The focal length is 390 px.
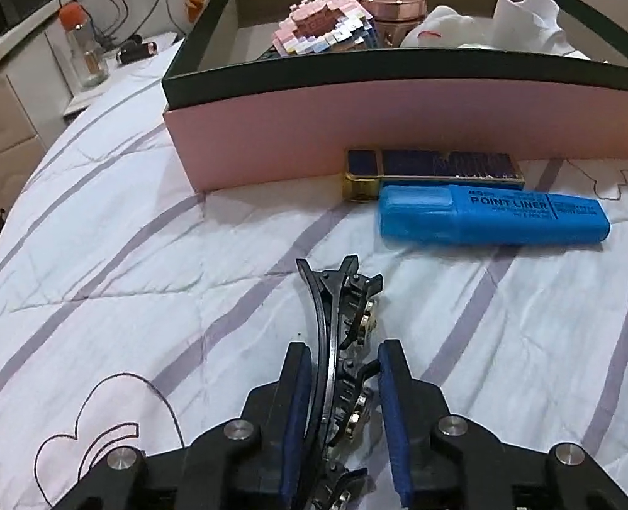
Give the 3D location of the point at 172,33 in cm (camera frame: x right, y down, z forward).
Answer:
(-47.5, -72.3, 106.1)

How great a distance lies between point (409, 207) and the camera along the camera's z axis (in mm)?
137

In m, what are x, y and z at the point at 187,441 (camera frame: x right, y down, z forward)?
(-0.039, 0.057, 0.104)

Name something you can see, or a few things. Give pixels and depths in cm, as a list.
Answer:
- pink box [412,125]: 15.2 cm
- dark blue-and-gold case [434,170]: 15.1 cm
- blue highlighter [493,221]: 13.3 cm
- black hair clip [343,345]: 11.6 cm
- copper tin [389,1]: 17.3 cm
- block model [324,27]: 17.0 cm

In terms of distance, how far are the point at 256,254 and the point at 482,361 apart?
3.56 inches

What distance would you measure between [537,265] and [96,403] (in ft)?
0.56

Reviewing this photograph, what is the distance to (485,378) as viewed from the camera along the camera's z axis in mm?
108

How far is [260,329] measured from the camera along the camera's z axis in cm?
12.7

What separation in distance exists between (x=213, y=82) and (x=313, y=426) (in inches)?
4.86

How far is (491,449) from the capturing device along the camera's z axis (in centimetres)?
6.5

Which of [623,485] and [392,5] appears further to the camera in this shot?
[392,5]

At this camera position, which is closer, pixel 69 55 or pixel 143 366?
pixel 143 366

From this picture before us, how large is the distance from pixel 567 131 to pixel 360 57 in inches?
4.37

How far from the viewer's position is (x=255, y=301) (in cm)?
13.5

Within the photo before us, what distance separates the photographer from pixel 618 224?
13.9 cm

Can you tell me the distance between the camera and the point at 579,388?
0.10 metres

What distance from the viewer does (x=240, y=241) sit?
0.15 meters

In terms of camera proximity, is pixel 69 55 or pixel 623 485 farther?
pixel 69 55
